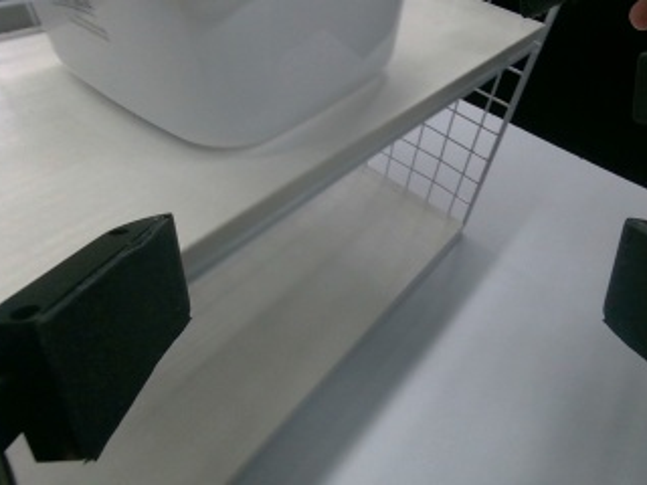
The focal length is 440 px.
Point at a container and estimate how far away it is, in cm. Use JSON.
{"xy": [225, 67], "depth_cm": 13.3}
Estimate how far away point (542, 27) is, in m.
0.279
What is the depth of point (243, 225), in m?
0.139
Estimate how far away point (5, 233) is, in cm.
12.1
